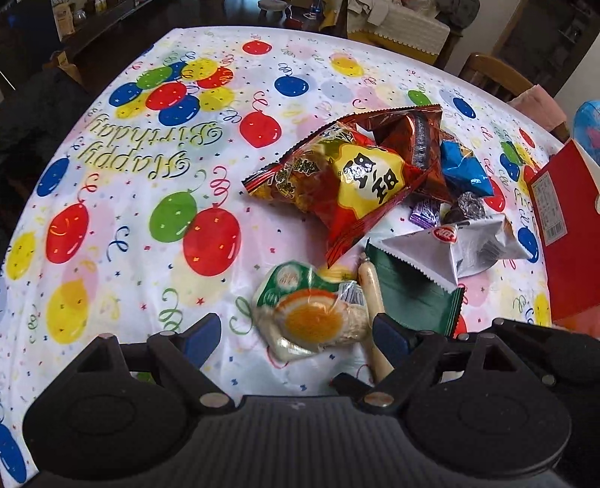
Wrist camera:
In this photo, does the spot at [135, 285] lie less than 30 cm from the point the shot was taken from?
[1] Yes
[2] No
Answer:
1
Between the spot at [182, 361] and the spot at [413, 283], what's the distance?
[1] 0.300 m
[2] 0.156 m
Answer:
2
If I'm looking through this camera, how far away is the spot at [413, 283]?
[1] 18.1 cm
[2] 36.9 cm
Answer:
1
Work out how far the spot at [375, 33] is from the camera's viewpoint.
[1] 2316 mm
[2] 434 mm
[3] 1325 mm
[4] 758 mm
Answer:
3
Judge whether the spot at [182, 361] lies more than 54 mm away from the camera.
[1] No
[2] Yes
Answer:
2
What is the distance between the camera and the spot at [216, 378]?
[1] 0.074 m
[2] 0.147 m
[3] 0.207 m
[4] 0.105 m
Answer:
2
